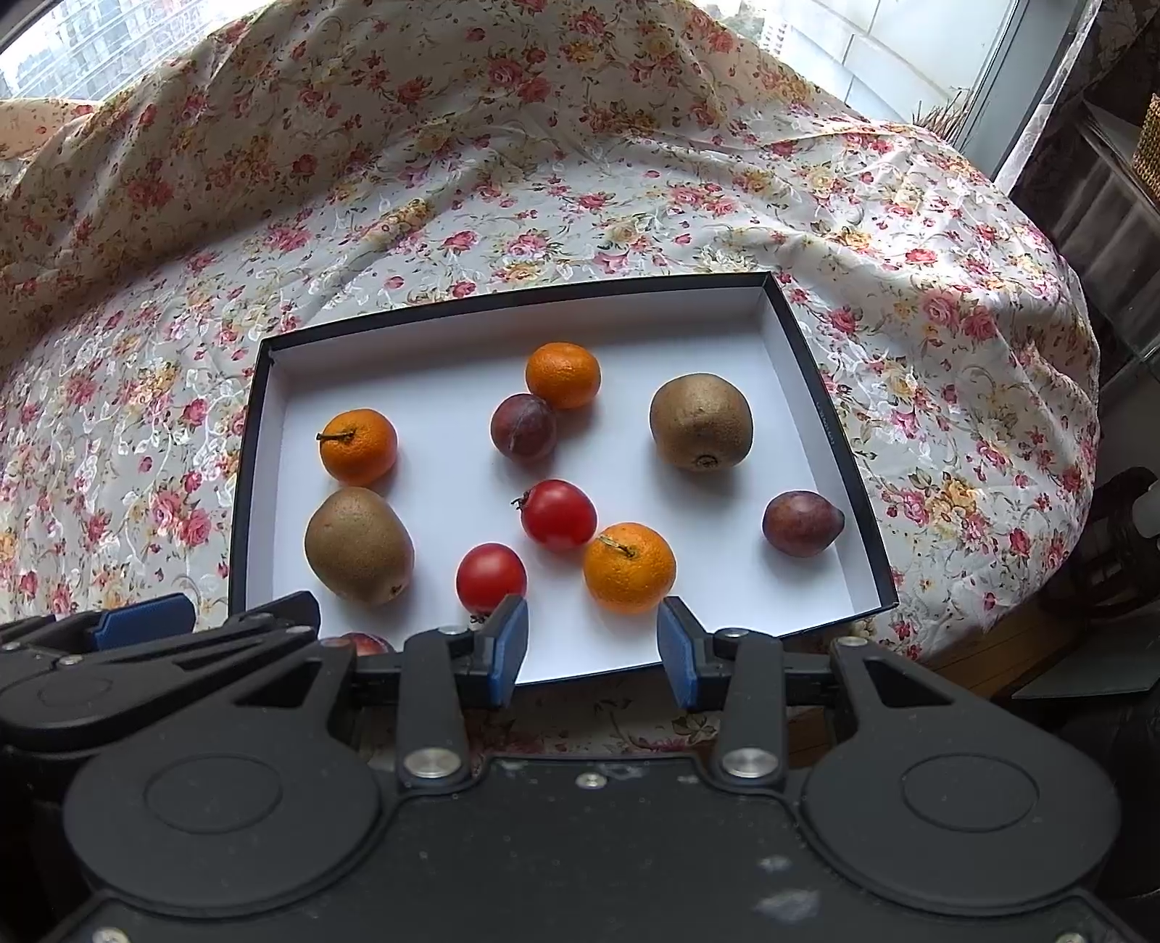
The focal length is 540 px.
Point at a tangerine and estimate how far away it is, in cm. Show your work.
Position in the image: (630, 564)
Edge pixels: (596, 601), (661, 536)
Size in pixels = √((661 − 596)² + (601 − 536)²) = 92 px
Actual size ≈ 4.3 cm
Depth = focal length × actual size ÷ size in pixels = 540 × 4.3 ÷ 92 = 25.2 cm
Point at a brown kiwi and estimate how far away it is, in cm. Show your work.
Position in the image: (698, 417)
Edge pixels: (649, 422), (752, 422)
Size in pixels = 752 − 649 = 103 px
Actual size ≈ 5.3 cm
Depth = focal length × actual size ÷ size in pixels = 540 × 5.3 ÷ 103 = 27.8 cm
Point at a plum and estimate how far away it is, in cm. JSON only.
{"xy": [799, 521], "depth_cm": 26.1}
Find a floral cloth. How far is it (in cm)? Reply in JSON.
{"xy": [336, 158], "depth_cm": 38.6}
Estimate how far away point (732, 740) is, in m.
0.061
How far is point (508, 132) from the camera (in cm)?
39.7
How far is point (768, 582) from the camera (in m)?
0.275
